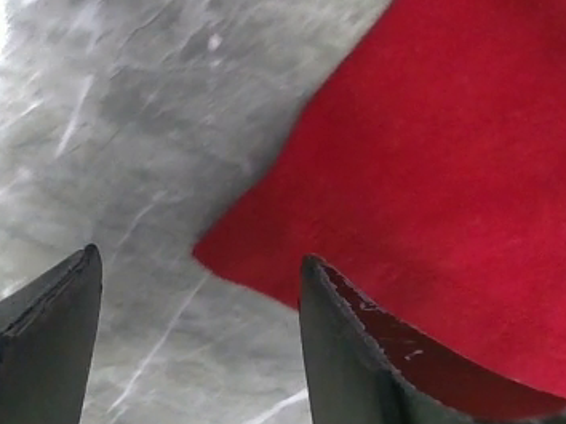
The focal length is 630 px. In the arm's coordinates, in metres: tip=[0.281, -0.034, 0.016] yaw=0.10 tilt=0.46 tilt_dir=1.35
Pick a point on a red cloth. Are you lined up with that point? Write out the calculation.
Red cloth: at (510, 165)
Spot straight below the gripper: (194, 248)
Gap right in the image: about 0.078 m
Gap up in the image: about 0.019 m
Image right, in the arm's axes = (cos(yaw), sin(yaw)) = (cos(0.10), sin(0.10)) = (0.995, 0.100)
Image up, in the arm's axes = (-sin(yaw), cos(yaw)) = (-0.100, 0.995)
Move = gap right * image right + gap up * image up = 0.078 * (0.995, 0.100) + 0.019 * (-0.100, 0.995) = (0.076, 0.027) m
New position = tip + move = (0.281, -0.034) + (0.076, 0.027) = (0.357, -0.007) m
Distance to move = sqrt(0.076^2 + 0.027^2) = 0.081 m
Lined up (within 0.02 m)? 0.081 >= 0.02, so no
